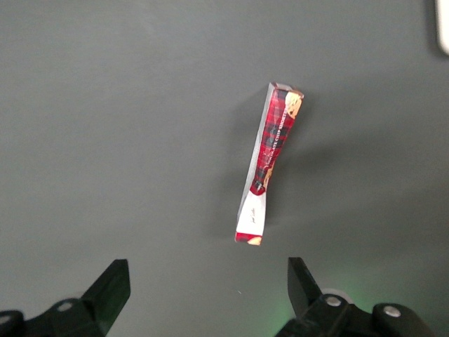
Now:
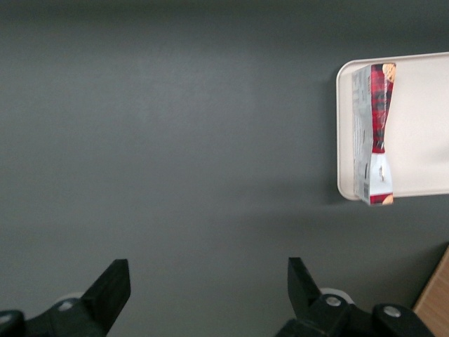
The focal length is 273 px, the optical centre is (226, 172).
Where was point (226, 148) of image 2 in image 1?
[274, 30]
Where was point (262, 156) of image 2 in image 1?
[327, 28]
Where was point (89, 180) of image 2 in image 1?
[110, 128]
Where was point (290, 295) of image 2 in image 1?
on the gripper
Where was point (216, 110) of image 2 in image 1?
out of view
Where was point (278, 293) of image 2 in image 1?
[373, 203]
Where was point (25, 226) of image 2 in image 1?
[59, 203]
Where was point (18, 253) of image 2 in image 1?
[64, 234]
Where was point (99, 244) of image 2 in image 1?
[148, 201]
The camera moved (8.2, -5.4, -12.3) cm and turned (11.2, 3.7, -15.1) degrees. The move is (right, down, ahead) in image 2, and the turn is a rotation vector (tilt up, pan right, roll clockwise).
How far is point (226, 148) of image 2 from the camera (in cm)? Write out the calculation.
In image 1: (274, 30)
Lens distortion: small
Corrected for the turn = (274, 30) rotated by (-11.2, -3.7, 15.1) degrees = (279, 106)
Shift in x = 279 - 226 = 53 px
Pixels from centre = 279 - 226 = 53 px
Depth = (focal length * move right - pixels from centre * move ahead) / shift = (273 * 8.2 - 53 * (-12.3)) / 53 = (2238.6 - (-651.9)) / 53 = 2890.5 / 53 = 54.5 cm
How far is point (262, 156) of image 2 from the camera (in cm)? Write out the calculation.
In image 1: (327, 28)
Lens distortion: small
Corrected for the turn = (327, 28) rotated by (-11.2, -3.7, 15.1) degrees = (326, 118)
Shift in x = 326 - 262 = 64 px
Pixels from centre = 326 - 226 = 100 px
Depth = (focal length * move right - pixels from centre * move ahead) / shift = (273 * 8.2 - 100 * (-12.3)) / 64 = (2238.6 - (-1230)) / 64 = 3468.6 / 64 = 54.2 cm
